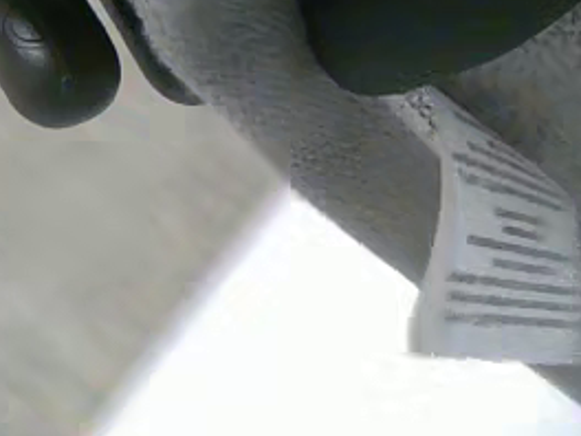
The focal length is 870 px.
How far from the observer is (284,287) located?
0.653 m

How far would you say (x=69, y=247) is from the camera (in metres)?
0.712

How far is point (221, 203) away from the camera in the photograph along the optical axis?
2.429ft

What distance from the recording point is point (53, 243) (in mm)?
707

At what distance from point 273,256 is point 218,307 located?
0.214ft

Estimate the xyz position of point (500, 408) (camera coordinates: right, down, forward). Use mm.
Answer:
(101, 90, 427)

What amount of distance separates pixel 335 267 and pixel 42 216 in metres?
0.247

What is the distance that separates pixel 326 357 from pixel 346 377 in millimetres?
31

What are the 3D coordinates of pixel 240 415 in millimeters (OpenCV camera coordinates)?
(-33, 131, 601)

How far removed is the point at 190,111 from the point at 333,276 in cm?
19.9

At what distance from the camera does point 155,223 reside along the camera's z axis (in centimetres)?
72.8

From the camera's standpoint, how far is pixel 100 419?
76.1 cm

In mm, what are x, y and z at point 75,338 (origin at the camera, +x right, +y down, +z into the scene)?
(-179, 98, 735)

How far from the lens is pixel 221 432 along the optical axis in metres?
0.608

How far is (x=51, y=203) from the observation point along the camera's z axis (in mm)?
698

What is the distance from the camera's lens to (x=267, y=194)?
0.751 meters
